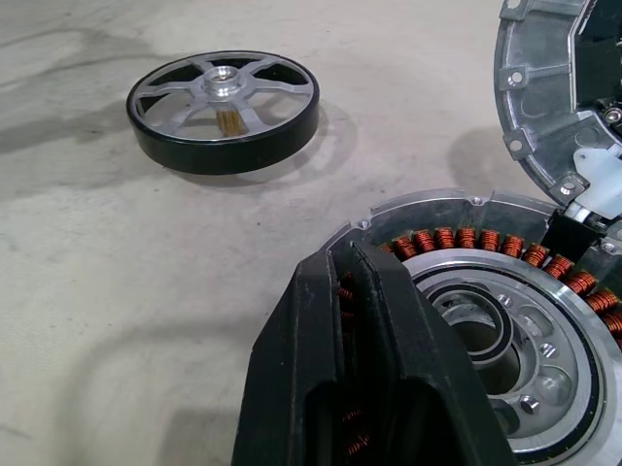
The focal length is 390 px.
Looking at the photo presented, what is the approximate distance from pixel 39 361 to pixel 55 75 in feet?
0.682

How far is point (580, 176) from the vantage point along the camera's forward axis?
0.105 meters

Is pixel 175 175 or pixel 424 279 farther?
pixel 175 175

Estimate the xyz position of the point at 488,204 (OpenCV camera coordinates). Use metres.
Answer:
(0.056, -0.009, 0.117)

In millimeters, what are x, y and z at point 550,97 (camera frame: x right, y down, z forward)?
(68, -38, 106)

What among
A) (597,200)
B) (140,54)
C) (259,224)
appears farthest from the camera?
(140,54)

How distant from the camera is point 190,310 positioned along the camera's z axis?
12.8 centimetres

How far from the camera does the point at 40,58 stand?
0.263 metres

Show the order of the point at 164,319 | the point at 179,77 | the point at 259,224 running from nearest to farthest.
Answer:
the point at 164,319 → the point at 259,224 → the point at 179,77

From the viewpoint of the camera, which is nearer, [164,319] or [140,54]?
[164,319]

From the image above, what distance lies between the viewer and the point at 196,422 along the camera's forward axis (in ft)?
0.344

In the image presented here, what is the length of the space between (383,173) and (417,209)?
5.5 centimetres

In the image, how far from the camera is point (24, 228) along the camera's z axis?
0.156m

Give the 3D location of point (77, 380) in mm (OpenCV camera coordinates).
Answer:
(-69, 44, 114)

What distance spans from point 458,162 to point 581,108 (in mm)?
69

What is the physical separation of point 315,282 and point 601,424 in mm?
67

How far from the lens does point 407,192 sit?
0.530 ft

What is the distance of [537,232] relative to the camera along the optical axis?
11.5cm

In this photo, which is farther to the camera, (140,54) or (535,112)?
(140,54)

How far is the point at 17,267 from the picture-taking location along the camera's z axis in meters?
0.143

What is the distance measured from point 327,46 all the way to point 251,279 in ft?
0.624

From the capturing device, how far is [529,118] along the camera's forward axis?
0.358ft

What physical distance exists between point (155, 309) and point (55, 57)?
0.236m
